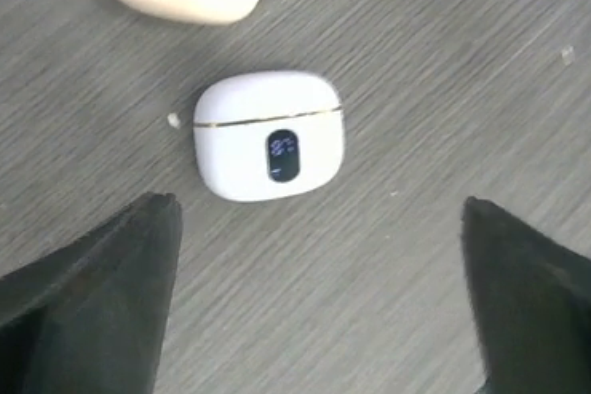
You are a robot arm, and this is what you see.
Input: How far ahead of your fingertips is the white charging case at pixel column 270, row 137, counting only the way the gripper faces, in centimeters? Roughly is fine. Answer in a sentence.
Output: Along the tool axis, the white charging case at pixel column 270, row 137 sits beyond the tool tip by 5 cm.
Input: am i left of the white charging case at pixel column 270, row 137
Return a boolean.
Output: false
